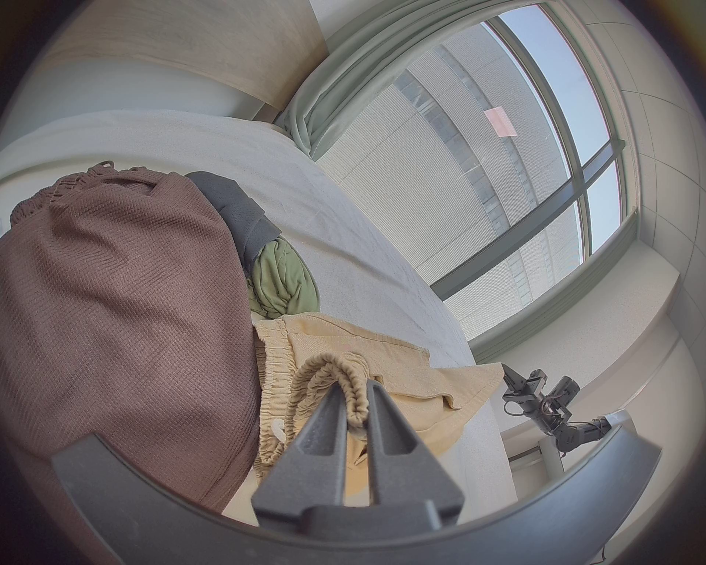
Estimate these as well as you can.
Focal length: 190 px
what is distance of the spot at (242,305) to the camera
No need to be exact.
Depth: 156mm.

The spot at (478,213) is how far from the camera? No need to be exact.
Maybe 1166mm.

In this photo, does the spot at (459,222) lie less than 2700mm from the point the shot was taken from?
yes

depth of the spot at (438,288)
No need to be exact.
Maybe 1465mm.

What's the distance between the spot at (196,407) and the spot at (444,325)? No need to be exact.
roughly 1084mm

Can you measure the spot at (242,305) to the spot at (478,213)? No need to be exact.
I get 1515mm.

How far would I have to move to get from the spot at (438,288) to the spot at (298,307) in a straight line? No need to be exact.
The distance is about 1460mm.

